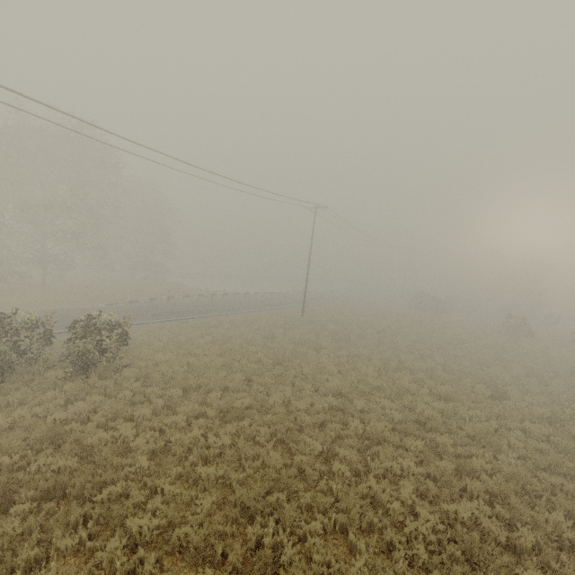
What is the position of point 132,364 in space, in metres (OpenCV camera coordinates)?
(-7.35, 3.64, 13.63)

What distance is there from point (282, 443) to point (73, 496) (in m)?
5.62

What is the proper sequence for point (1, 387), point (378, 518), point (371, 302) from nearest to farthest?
point (378, 518) → point (1, 387) → point (371, 302)

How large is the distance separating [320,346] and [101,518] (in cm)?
1536

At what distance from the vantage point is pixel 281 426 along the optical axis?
9.71 meters

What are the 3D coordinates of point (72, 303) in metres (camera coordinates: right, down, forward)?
(-19.61, 1.43, 26.20)

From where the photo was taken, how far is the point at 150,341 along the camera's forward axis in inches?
682

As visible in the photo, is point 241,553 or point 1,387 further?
point 1,387

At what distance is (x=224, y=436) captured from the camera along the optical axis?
912 cm

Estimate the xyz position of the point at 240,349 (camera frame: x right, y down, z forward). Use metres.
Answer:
(-2.88, 3.81, 17.53)

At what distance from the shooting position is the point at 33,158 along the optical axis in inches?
1136

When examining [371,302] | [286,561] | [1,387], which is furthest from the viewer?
[371,302]

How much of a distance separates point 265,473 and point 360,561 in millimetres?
3155

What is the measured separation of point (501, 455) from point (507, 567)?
4198mm

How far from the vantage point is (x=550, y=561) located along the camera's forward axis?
6164 millimetres

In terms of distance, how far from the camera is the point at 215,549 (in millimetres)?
5543

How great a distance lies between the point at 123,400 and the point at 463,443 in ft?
41.2

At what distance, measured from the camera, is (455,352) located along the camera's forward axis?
23562 mm

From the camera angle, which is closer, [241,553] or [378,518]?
[241,553]

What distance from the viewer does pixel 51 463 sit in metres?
7.35

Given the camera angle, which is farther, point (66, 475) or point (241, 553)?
point (66, 475)
